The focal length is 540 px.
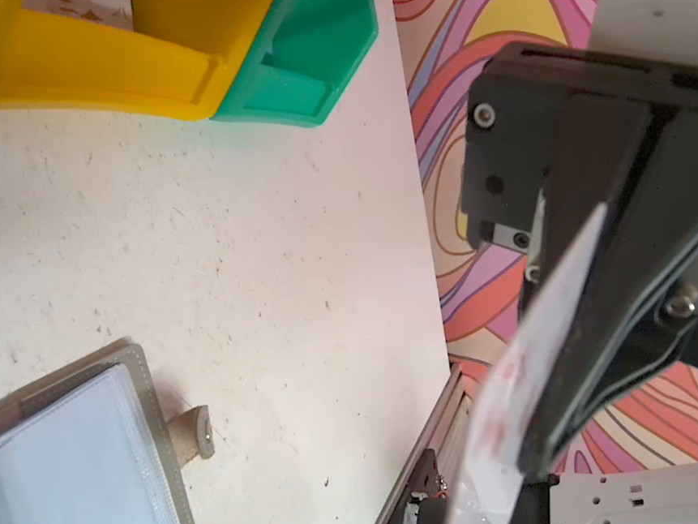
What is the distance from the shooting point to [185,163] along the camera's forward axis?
0.286 metres

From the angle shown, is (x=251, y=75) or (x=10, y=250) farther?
(x=251, y=75)

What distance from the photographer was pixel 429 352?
641 millimetres

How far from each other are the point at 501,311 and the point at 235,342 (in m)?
0.513

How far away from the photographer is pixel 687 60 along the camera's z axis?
0.145 m

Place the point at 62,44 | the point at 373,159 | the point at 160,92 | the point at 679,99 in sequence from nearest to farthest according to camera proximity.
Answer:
1. the point at 679,99
2. the point at 62,44
3. the point at 160,92
4. the point at 373,159

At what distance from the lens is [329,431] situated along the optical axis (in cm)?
39.1

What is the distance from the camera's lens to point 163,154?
273 mm

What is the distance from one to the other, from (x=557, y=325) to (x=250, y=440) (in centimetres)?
23.6

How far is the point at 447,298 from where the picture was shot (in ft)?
2.501

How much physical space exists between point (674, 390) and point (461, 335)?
0.887ft

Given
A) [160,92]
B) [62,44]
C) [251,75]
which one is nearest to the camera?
[62,44]

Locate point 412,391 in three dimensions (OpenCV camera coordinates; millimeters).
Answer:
(67, 131, 571)

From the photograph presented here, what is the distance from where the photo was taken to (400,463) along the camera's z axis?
0.515m

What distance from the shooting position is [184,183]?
284 mm

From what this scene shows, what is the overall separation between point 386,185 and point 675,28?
0.435 m

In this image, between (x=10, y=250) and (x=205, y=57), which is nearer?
(x=10, y=250)

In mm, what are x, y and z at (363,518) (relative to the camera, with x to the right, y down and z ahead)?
(12, 197, 424)

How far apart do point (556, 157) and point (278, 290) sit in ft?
0.800

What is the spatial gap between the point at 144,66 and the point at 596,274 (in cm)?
17.6

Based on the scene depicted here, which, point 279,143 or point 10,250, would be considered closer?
point 10,250

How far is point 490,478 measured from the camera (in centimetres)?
9.3

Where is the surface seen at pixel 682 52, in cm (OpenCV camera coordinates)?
(8.2, -4.7, 14.4)
